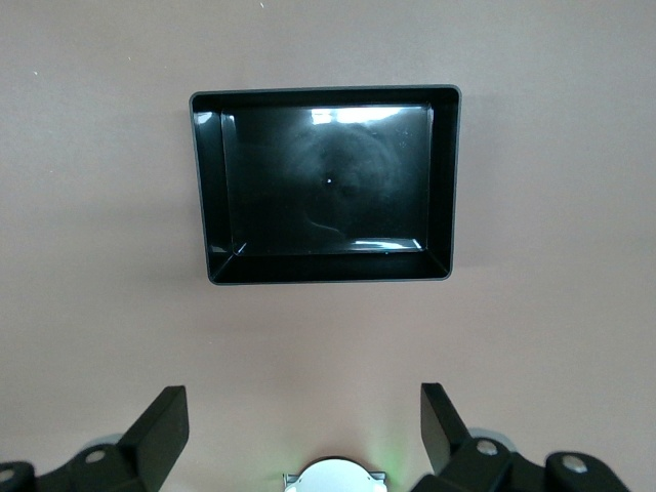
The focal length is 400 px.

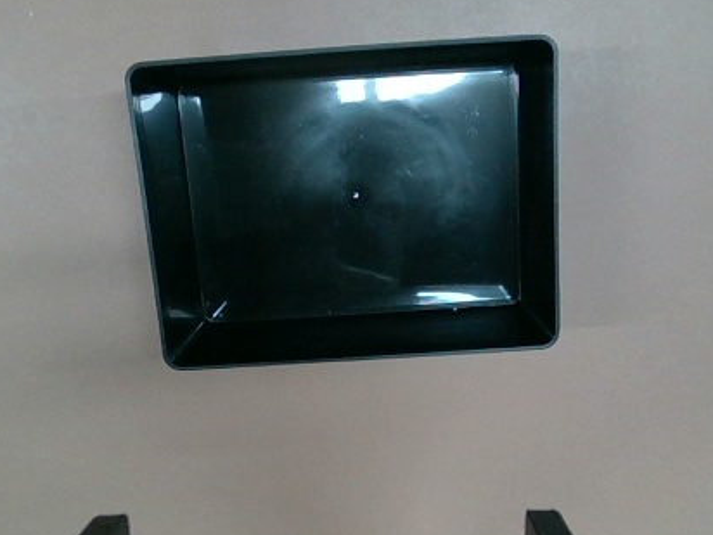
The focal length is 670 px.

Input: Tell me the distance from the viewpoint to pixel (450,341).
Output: 549 millimeters.
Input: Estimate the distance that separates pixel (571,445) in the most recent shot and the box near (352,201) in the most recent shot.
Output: 326 millimeters.
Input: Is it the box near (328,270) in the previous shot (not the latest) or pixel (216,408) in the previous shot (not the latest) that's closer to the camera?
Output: The box near (328,270) in the previous shot (not the latest).
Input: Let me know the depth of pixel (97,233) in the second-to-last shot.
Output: 613 millimeters.
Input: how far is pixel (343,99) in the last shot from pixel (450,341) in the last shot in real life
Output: 234 millimeters.
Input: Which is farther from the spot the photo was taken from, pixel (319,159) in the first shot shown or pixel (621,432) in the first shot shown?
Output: Pixel (621,432) in the first shot shown.
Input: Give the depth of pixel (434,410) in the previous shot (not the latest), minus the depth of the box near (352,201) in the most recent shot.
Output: -491 millimeters.
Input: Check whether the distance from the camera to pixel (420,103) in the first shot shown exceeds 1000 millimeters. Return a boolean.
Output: False
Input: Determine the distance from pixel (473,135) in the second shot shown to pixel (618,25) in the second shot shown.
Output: 156 millimeters.
